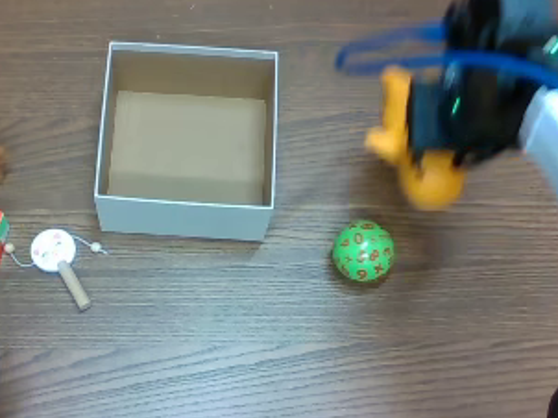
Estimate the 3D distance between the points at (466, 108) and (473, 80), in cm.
2.7
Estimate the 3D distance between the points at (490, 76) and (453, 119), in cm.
12.7
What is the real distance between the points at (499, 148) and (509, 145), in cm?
0.9
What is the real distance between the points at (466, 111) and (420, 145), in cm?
5.9
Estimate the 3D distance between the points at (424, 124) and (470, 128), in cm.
5.2
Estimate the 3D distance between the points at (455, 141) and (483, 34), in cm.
11.4
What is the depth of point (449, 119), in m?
0.727
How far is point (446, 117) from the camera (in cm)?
73.4
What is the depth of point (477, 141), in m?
0.714
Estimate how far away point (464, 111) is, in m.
0.696
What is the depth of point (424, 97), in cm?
74.4
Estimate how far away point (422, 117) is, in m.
0.744
